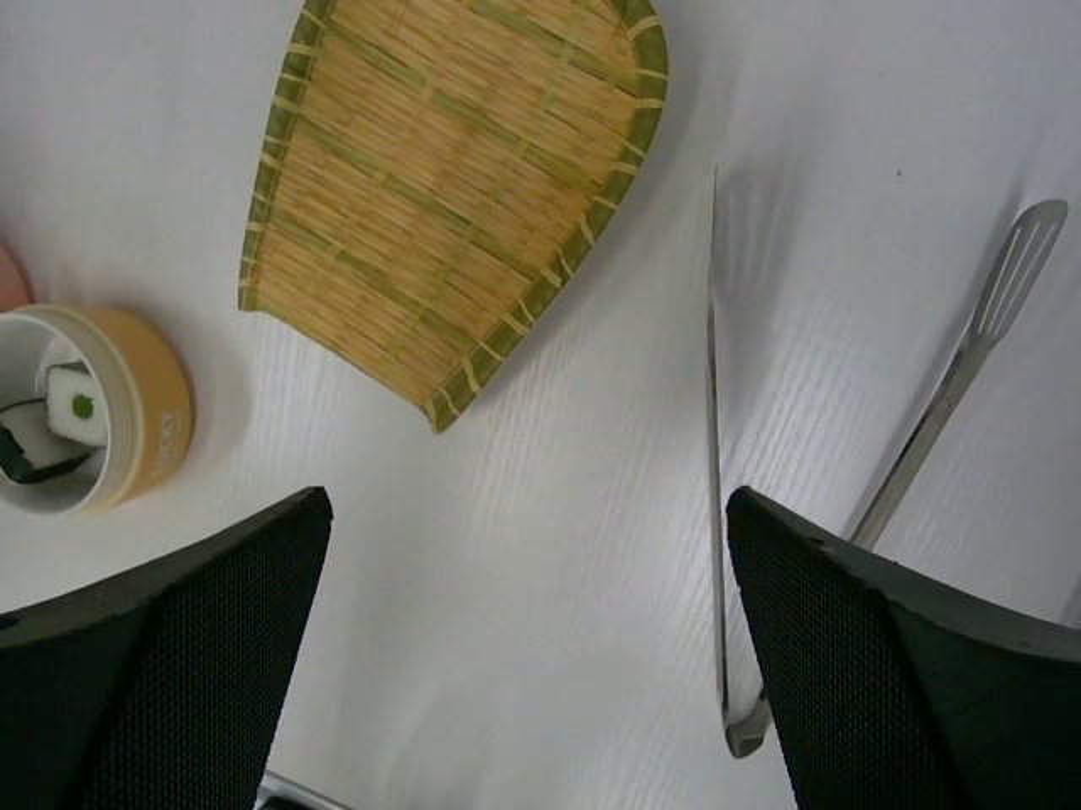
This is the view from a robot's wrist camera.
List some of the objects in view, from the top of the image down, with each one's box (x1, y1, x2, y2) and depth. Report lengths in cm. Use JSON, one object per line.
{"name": "woven bamboo tray", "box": [240, 0, 667, 432], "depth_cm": 31.6}
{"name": "metal slotted spatula", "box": [711, 199, 1067, 758], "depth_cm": 27.2}
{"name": "pink round object", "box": [0, 245, 30, 312], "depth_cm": 38.3}
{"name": "orange and white cup", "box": [0, 305, 194, 515], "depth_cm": 34.4}

